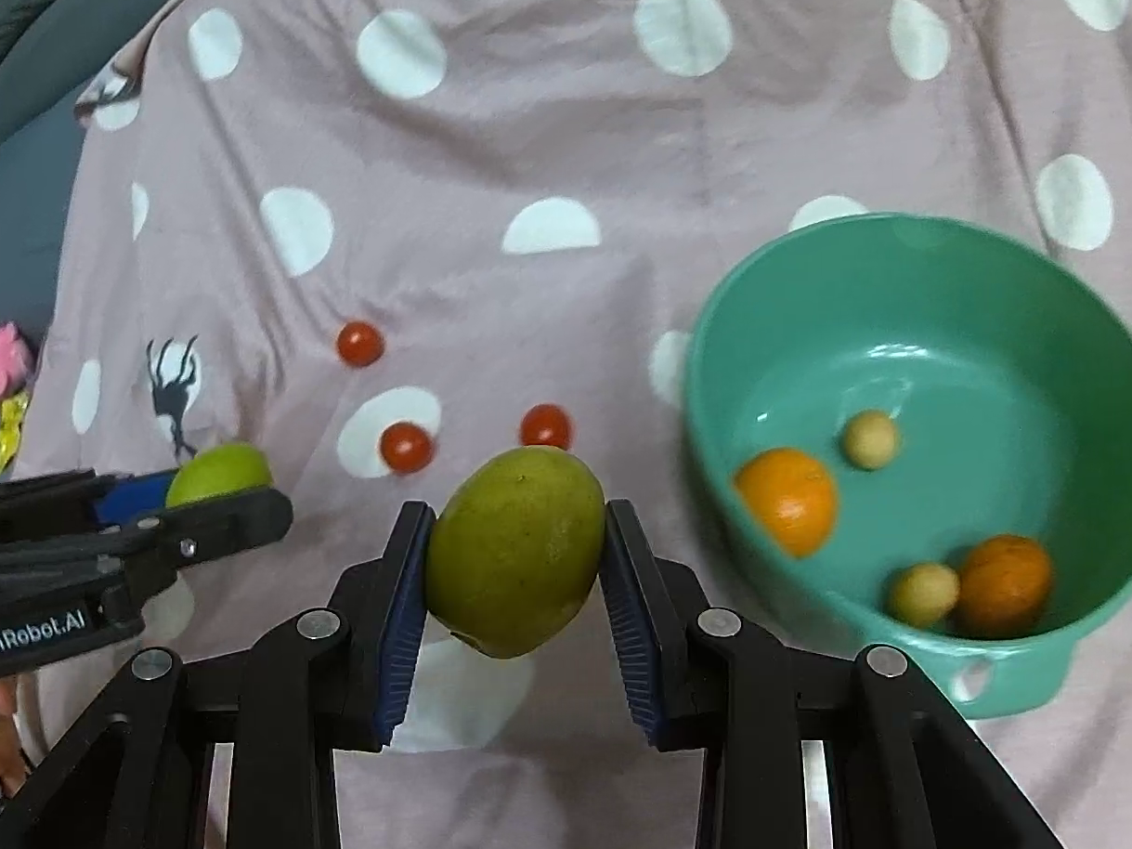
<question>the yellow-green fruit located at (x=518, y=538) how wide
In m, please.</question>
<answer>0.032 meters</answer>
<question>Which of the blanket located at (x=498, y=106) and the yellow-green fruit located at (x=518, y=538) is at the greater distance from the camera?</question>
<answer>The blanket</answer>
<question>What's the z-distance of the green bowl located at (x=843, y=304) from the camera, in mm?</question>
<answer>244 millimeters</answer>
